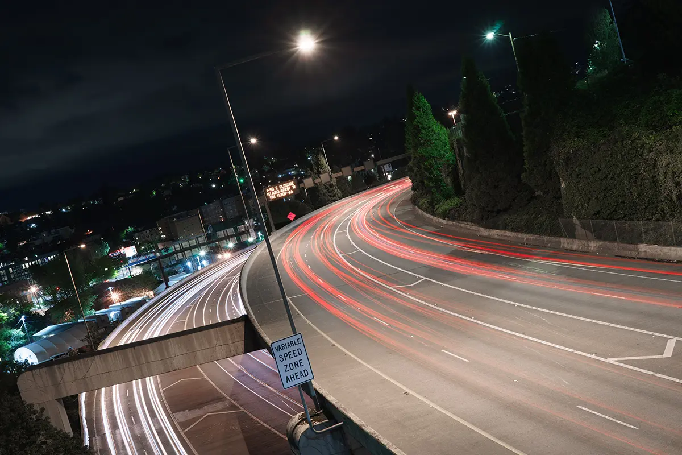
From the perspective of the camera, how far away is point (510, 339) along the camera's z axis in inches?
807

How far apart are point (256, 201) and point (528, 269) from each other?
59.4 feet

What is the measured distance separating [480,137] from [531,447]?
32098 millimetres

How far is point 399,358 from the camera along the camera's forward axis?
835 inches

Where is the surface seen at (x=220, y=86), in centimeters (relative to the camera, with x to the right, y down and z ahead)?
(-379, -443, 1702)

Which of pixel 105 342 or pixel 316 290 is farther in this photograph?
pixel 105 342

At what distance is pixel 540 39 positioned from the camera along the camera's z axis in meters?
34.4

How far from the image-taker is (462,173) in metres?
52.2

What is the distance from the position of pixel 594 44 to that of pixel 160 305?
48918mm

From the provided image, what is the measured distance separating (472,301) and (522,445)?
13.9 metres

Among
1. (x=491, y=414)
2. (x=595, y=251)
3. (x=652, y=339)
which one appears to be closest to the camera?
(x=491, y=414)

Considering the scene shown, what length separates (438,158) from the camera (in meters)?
56.2

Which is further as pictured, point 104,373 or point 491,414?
point 104,373

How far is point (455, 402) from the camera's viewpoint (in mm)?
16156

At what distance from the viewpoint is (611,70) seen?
34188mm

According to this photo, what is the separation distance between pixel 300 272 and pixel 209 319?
1001cm

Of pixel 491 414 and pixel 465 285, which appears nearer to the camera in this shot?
pixel 491 414

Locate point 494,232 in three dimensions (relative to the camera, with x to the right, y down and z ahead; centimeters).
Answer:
(1137, 36, 4031)

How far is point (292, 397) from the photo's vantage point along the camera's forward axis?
33906 millimetres

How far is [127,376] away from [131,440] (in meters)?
4.52

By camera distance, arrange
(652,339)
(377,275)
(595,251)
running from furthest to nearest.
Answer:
(377,275), (595,251), (652,339)

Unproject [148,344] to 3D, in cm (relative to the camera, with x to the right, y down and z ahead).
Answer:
(-1039, 631, 2931)

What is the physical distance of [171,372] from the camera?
44.2m
